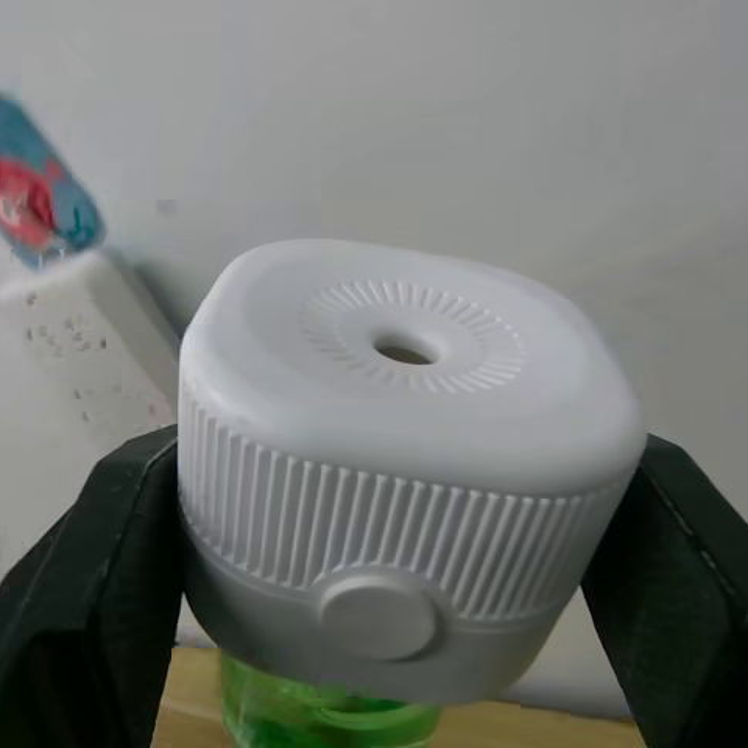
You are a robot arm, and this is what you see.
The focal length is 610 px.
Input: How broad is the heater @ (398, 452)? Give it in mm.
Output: ~51 millimetres
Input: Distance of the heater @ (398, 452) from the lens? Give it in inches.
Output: ~2.4 inches
